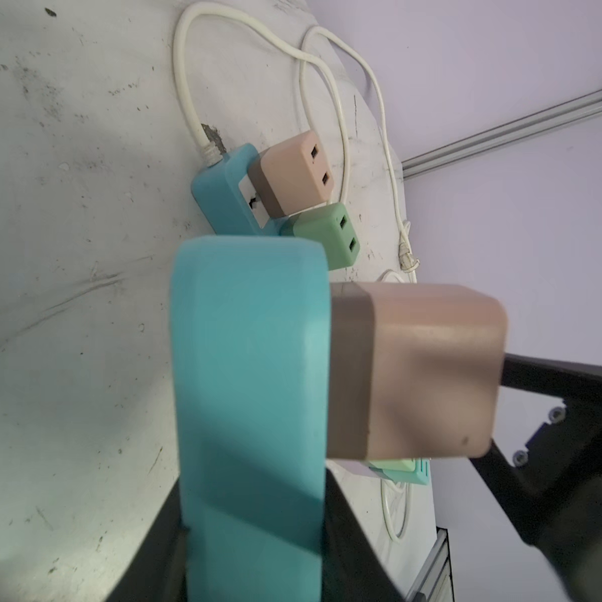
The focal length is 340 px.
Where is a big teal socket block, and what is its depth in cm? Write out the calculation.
Location: (250, 306)
Edges: (176, 419), (326, 419)
Span in pixels = 326 - 176 = 150 px
Real span ~ 3.0 cm
Depth = focal length * real span / span in pixels = 340 * 3.0 / 150 = 6.8 cm
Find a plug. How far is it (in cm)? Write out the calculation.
Location: (290, 172)
Edges: (259, 191), (327, 162)
Span in pixels = sqrt((327 - 259)**2 + (191 - 162)**2) = 74 px
Real span ~ 4.9 cm
Depth = focal length * real span / span in pixels = 340 * 4.9 / 74 = 22.5 cm
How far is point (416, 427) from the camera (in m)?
0.084
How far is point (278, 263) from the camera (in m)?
0.066
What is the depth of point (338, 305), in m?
0.082
